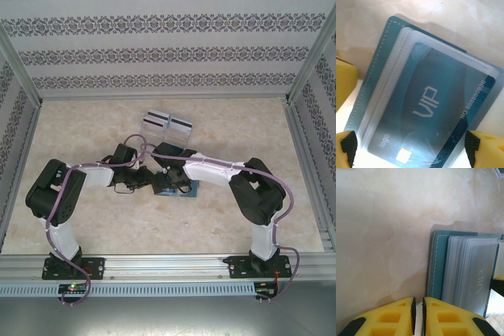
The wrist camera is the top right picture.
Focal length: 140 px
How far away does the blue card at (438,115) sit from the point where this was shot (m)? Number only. 0.092
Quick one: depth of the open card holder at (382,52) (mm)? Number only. 94
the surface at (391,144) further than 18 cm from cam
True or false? false
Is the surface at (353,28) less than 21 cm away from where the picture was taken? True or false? true
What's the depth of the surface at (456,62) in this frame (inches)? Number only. 3.4
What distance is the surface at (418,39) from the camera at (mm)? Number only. 83
